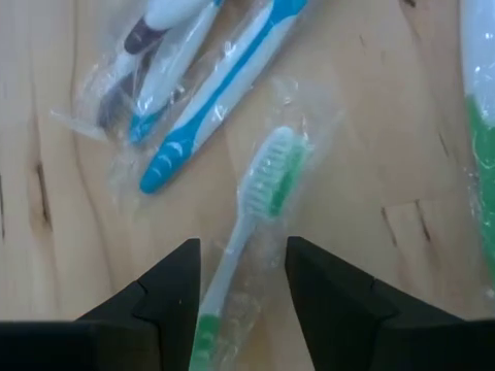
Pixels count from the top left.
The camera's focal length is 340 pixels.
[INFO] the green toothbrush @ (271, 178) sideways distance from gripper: right 0.8 centimeters
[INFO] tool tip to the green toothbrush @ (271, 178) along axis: 0.8 centimeters
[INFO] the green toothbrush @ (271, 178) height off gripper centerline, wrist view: up 2.1 centimeters
